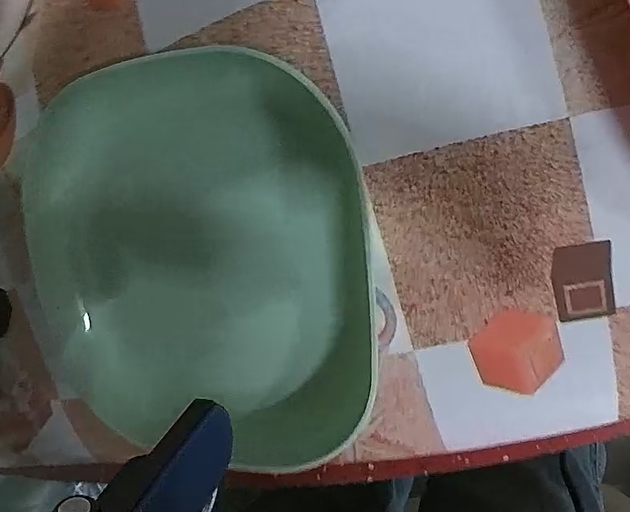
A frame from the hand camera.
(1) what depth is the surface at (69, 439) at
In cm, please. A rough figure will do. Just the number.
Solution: 23
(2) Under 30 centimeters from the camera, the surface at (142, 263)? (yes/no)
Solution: yes
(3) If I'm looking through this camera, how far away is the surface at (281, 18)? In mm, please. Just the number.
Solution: 132
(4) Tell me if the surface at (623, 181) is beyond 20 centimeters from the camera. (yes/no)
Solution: no
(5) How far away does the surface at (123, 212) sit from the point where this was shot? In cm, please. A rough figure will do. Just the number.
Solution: 17
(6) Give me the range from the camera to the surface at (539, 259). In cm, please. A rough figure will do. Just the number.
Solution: 13
